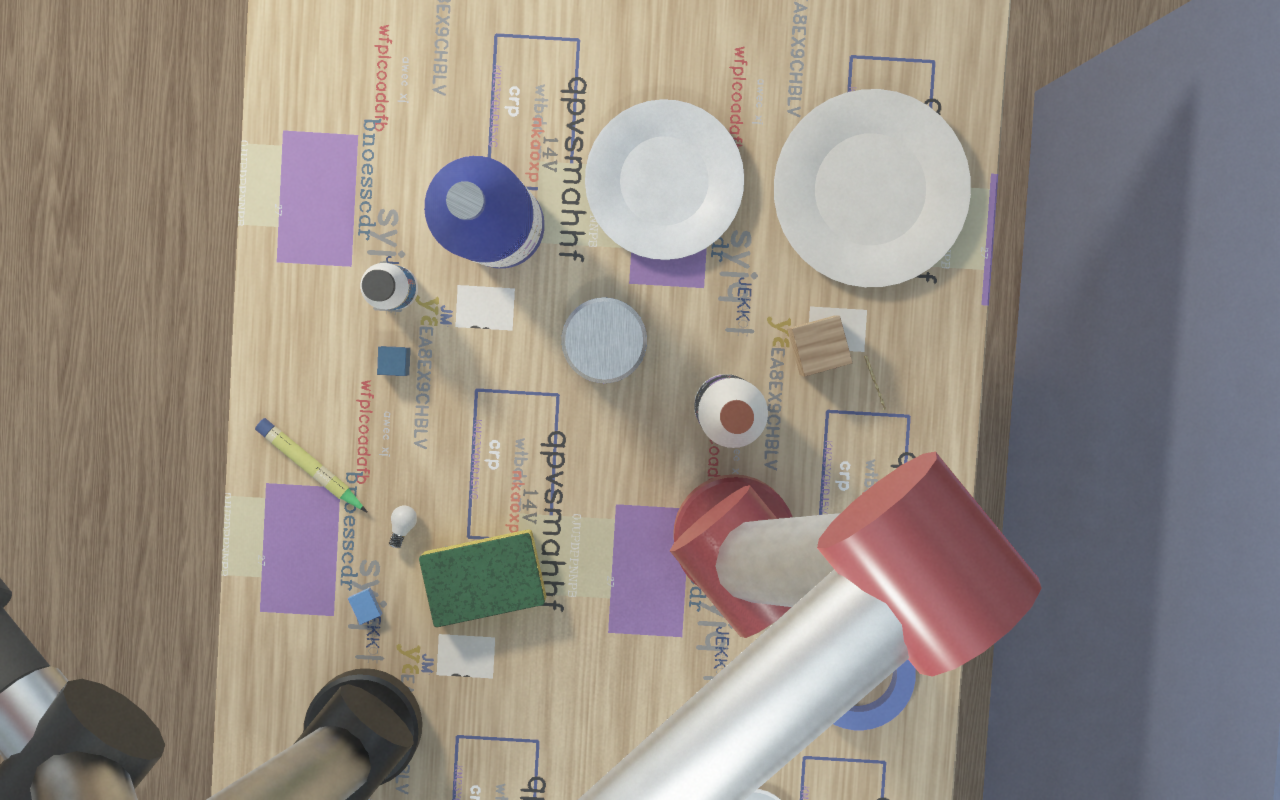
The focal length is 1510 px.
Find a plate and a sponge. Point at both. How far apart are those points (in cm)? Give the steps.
Plate: pixel (872, 188), depth: about 151.5 cm
Sponge: pixel (482, 578), depth: about 150.8 cm
Offset across the image: about 55.2 cm
Depth offset = 151.5 - 150.8 = 0.7 cm
Distance = sqrt(offset across the image^2 + depth offset^2) = sqrt(55.2^2 + 0.7^2) = 55.2 cm
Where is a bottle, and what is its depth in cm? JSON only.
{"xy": [389, 286], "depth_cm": 141.7}
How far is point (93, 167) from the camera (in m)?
2.437
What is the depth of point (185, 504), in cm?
246.5
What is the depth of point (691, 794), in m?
0.946
